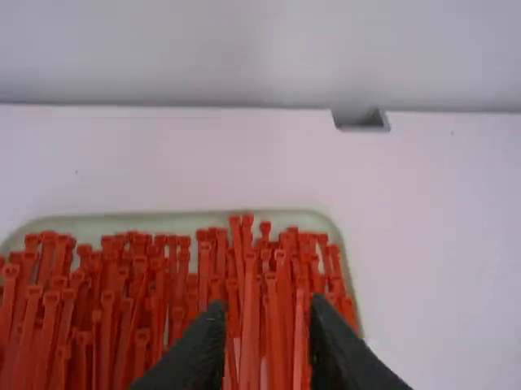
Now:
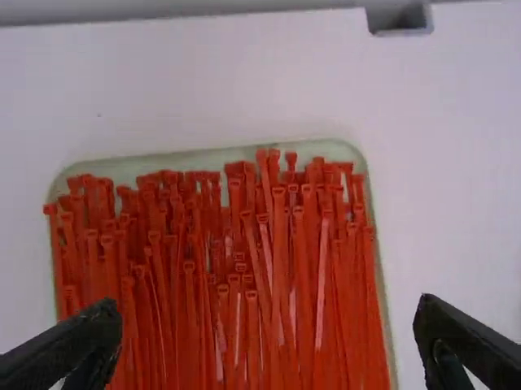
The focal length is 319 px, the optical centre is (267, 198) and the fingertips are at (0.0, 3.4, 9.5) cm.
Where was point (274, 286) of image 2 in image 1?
[241, 366]
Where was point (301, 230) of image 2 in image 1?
[274, 298]
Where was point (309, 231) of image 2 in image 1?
[283, 299]
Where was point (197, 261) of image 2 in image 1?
[153, 330]
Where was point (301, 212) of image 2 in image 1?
[274, 279]
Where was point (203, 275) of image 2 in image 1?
[158, 348]
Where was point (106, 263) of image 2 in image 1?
[42, 328]
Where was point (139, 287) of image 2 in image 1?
[77, 360]
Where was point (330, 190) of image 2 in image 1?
[305, 259]
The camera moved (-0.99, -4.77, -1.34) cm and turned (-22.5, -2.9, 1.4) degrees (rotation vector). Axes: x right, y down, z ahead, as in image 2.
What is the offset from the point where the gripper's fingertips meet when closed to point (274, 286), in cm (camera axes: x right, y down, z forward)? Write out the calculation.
Match in image 1: (241, 366)
Lens distortion: small
Corrected for the turn = (241, 366) rotated by (22.5, 2.9, -1.4) degrees = (262, 228)
Parallax in y = 228 - 286 = -58 px
Pixels from centre = 228 - 198 = 30 px
Depth = (focal length · move down - pixels from centre · move ahead) / parallax = (319 · (-4.77) - 30 · (-1.34)) / (-58) = (-1521.63 - (-40.2)) / (-58) = -1481.43 / (-58) = 25.5 cm
Right of the camera = (x - centre x) · depth / focal length = (274 - 267) · 25.5 / 319 = 0.6 cm
Down from the camera = (y - centre y) · depth / focal length = (286 - 198) · 25.5 / 319 = 7.0 cm
From the fingertips = (right, down, depth) - fingertips = (0.6, 7.0, 25.5) - (0.0, 3.4, 9.5) = (0.6, 3.6, 16.0) cm
Would the fingertips close on that exact spot? no
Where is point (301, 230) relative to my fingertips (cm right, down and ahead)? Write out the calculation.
Match in image 1: (274, 298)
Lens distortion: small
Corrected for the turn = (274, 298) rotated by (22.5, 2.9, -1.4) degrees = (291, 169)
Parallax in y = 169 - 230 = -61 px
Pixels from centre = 169 - 198 = -29 px
Depth = (focal length · move down - pixels from centre · move ahead) / parallax = (319 · (-4.77) - (-29) · (-1.34)) / (-61) = (-1521.63 - 38.86) / (-61) = -1560.49 / (-61) = 25.6 cm
Right of the camera = (x - centre x) · depth / focal length = (301 - 267) · 25.6 / 319 = 2.7 cm
Down from the camera = (y - centre y) · depth / focal length = (230 - 198) · 25.6 / 319 = 2.6 cm
From the fingertips = (right, down, depth) - fingertips = (2.7, 2.6, 25.6) - (0.0, 3.4, 9.5) = (2.7, -0.8, 16.1) cm
Would the fingertips close on that exact spot? no
